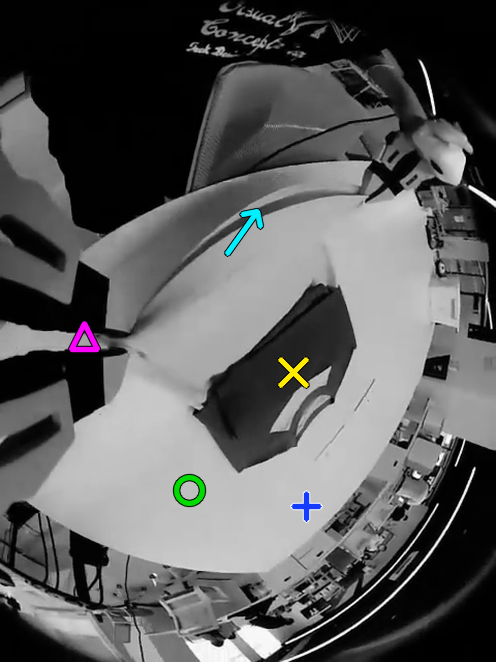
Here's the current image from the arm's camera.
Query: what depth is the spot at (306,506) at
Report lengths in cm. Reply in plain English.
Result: The camera is 48.1 cm from the spot at (306,506).
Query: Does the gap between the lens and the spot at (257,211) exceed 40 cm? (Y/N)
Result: N.
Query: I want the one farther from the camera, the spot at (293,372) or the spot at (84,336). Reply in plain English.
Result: Probably the spot at (293,372).
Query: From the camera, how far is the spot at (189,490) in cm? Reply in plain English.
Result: Somewhere near 28.1 cm.
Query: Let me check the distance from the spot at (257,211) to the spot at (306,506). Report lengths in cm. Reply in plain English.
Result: Estimated: 71.3 cm.
